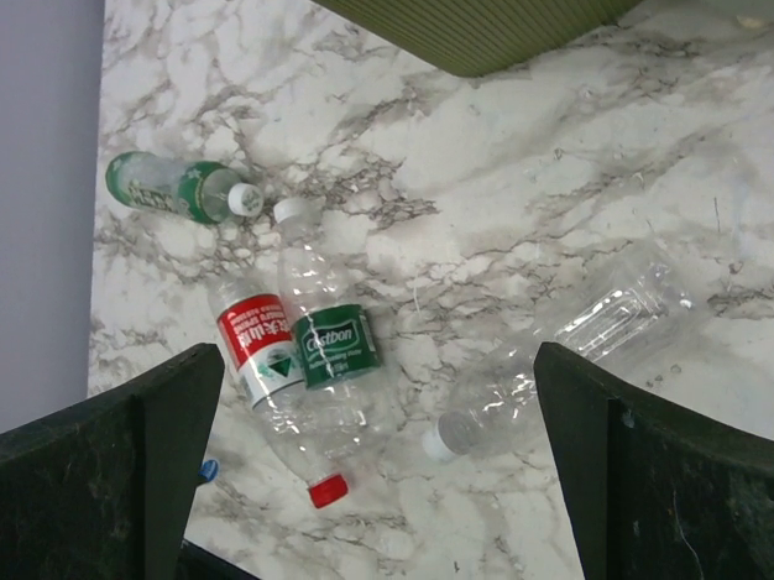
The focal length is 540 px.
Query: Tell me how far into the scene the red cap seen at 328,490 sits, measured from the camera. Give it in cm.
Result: 44.4 cm
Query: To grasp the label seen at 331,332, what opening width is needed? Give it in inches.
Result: 2.3 in
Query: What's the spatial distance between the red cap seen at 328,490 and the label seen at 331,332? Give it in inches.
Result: 5.3 in
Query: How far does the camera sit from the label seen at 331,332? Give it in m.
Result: 0.429 m
